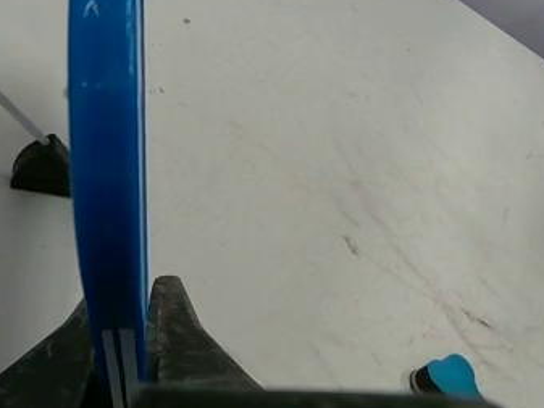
Between the small flat white rectangular whiteboard at (108, 115) and pixel (8, 313), what's closest to the camera?
Answer:
The small flat white rectangular whiteboard at (108, 115).
For this image, determine the depth of pixel (383, 262). Roughly is fine. Write numbers in words.
Answer:
Forty-eight centimetres.
How much farther away does pixel (183, 45) sit than pixel (186, 334)? Roughly is fine. Write numbers in words.
Answer:
Forty-one centimetres.
What's the camera's distance to pixel (104, 395)? Roughly is fine. Write numbers in words.
Answer:
Eight centimetres.
